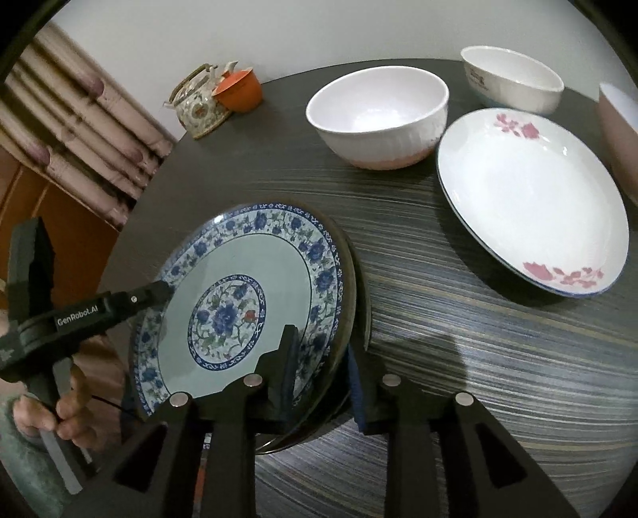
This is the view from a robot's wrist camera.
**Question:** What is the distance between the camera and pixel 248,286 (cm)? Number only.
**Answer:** 17.0

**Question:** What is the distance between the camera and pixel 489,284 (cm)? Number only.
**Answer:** 12.3

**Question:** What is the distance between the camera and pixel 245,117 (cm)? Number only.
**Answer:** 34.3

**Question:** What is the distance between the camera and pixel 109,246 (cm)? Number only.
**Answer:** 63.6

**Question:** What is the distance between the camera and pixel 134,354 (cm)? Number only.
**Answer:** 15.8

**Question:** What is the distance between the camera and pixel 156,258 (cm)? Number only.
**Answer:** 28.4

